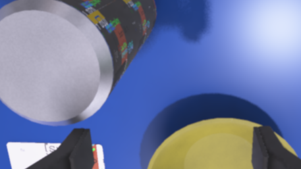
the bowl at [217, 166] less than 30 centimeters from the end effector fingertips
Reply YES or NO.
YES
